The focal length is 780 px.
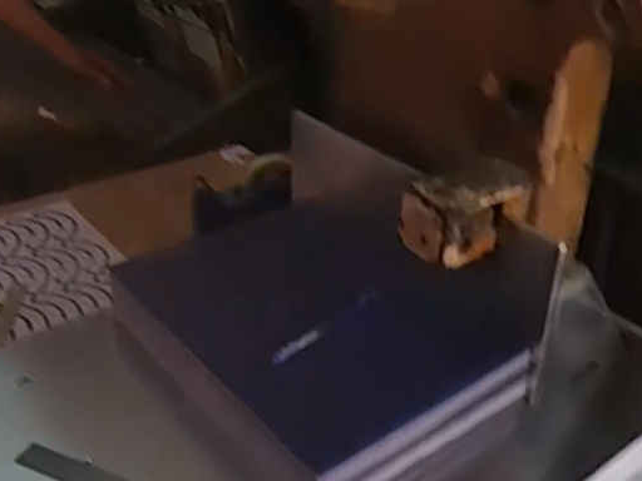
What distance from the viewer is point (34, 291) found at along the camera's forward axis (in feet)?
2.978

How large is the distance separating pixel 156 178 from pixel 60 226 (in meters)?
0.138

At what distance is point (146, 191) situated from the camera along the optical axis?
1.046 meters

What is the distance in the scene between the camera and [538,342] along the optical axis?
66.2cm

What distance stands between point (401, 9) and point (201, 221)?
35.1 centimetres

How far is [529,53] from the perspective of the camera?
63.3 cm

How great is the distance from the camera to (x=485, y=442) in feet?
2.248

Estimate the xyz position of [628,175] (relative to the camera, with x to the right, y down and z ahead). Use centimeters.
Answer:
(29.0, -6.1, 72.4)

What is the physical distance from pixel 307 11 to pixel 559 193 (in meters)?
0.763

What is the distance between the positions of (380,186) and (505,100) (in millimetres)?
232

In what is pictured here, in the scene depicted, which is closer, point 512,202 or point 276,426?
point 512,202

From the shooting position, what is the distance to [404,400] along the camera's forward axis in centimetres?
89.7

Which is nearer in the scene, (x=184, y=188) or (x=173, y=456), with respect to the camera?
(x=173, y=456)

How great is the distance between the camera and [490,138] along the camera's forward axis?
667mm

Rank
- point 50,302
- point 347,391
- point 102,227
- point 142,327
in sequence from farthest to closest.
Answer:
point 102,227, point 50,302, point 347,391, point 142,327

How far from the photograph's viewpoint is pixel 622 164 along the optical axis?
2.369 ft

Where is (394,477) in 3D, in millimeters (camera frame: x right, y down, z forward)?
(58, 189, 618)

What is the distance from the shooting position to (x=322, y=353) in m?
0.769

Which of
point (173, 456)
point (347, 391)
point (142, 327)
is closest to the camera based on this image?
point (173, 456)

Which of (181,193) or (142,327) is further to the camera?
(181,193)

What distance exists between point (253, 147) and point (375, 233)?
0.560 meters

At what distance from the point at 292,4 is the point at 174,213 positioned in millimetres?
462

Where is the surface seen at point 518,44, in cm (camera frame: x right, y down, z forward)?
(16.3, -16.2, 63.6)
